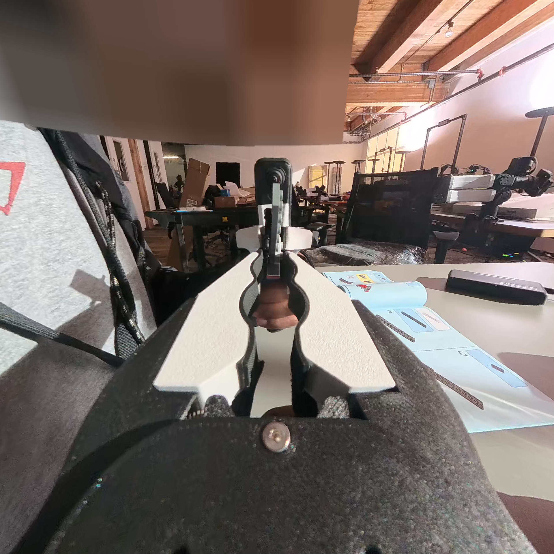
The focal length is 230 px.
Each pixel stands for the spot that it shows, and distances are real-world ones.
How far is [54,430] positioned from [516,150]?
5.555 m

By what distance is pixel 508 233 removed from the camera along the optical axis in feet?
3.376

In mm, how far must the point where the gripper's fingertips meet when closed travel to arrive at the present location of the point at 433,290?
413

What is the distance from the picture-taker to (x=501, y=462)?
0.169m

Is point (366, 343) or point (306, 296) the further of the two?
point (306, 296)

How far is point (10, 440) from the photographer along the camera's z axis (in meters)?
0.108

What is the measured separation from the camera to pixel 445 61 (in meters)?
4.409

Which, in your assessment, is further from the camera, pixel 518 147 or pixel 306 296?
pixel 518 147

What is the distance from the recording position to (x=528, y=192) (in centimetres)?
104.4

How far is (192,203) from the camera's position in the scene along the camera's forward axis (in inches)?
97.49

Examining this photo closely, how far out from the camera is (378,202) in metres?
1.369

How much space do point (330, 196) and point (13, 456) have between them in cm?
464.9

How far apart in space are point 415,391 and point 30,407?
0.177 meters

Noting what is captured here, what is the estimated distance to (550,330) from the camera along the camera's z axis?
31.5 cm

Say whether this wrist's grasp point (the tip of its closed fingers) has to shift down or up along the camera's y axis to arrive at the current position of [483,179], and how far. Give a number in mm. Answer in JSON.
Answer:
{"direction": "up", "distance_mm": 423}

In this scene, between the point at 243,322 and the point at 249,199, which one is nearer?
the point at 243,322

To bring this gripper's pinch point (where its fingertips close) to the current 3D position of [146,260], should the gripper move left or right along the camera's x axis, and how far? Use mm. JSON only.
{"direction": "left", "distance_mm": 187}

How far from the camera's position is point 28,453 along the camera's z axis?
0.114m

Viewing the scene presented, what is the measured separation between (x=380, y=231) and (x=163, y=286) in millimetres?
1293

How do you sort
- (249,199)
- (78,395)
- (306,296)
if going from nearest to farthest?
(306,296)
(78,395)
(249,199)

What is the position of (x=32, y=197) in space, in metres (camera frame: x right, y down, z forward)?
(-0.153, -0.050, 0.146)

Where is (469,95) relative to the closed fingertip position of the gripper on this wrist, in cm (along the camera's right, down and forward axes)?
(366.1, -343.1, 426.3)

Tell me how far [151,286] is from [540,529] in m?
0.417

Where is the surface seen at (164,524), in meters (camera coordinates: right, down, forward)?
(-0.019, 0.042, 0.039)

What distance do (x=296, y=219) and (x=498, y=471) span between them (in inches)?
145.39

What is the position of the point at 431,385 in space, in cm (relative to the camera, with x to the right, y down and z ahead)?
(4.4, 3.1, 6.6)

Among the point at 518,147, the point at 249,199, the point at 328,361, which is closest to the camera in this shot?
the point at 328,361
